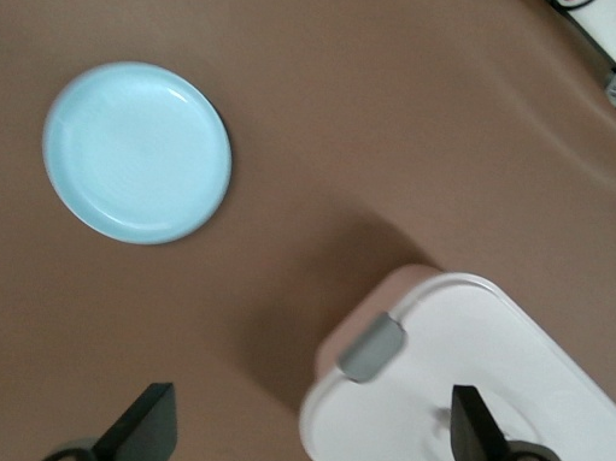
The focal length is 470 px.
The light blue plate located at 139,153 lies ahead of the gripper tips, along the gripper axis, by 0.35 metres.
The vertical component of the light blue plate located at 139,153's offset from the gripper axis, in the wrist image, is 0.12 metres up.
Measured sideways from the fingers, the position of the light blue plate located at 139,153 is 0.21 metres left.
